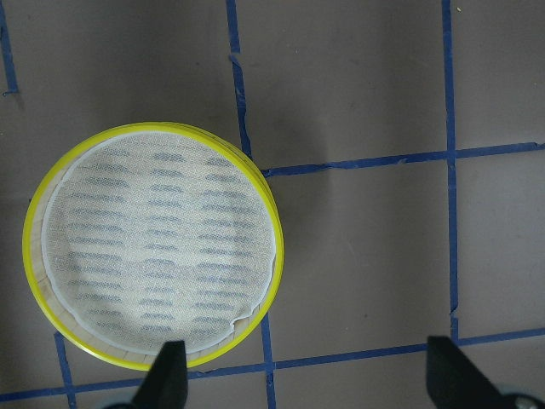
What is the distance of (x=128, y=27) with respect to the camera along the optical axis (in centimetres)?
42.1

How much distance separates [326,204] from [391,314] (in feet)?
0.531

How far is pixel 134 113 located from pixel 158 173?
0.114m

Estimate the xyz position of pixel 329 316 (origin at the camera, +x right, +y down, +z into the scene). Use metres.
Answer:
(0.067, 0.137, 0.484)

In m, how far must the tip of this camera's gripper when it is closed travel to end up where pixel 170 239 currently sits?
0.238

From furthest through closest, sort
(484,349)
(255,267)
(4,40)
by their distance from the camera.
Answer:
1. (484,349)
2. (4,40)
3. (255,267)

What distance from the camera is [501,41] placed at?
1.458 ft

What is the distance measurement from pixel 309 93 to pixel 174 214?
0.662 feet

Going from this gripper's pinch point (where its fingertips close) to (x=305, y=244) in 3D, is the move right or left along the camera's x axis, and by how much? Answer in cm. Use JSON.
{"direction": "right", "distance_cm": 2.5}

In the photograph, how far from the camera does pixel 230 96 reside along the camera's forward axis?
438mm

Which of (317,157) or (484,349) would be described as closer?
(317,157)

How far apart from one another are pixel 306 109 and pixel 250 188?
13.5 cm

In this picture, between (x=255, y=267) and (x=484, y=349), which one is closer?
(x=255, y=267)

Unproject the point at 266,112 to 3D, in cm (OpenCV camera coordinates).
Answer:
(-0.9, -10.2, 44.2)

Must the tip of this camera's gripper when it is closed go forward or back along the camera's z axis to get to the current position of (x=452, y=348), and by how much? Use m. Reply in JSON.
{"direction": "back", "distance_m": 0.027}

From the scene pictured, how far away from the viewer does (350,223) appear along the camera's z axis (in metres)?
0.468

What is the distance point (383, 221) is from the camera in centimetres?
46.9

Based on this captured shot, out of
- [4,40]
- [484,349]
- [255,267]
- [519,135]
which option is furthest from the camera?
[484,349]

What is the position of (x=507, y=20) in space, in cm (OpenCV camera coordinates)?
(26.2, -20.7, 44.1)

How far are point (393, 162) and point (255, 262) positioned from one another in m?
0.205

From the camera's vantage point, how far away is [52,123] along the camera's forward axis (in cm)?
43.2

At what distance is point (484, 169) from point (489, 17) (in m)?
0.169

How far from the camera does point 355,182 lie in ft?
1.510

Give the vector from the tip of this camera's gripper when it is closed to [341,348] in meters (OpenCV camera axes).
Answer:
(0.071, 0.120, 0.331)

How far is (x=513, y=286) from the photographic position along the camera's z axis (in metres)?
0.491

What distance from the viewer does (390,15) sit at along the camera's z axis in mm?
434
